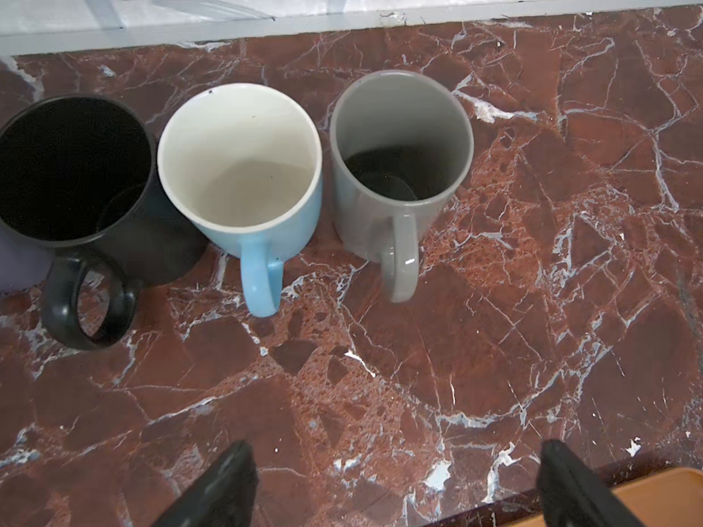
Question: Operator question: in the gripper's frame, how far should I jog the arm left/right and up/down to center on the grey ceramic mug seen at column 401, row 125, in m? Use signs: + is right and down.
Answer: [0.006, -0.042]

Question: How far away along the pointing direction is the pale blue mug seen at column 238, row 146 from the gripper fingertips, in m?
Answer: 0.186

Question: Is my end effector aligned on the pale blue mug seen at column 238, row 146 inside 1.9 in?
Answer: No.

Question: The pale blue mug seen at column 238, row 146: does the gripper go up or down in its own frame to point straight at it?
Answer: up

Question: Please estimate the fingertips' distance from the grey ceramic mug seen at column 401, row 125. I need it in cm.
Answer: 19.8

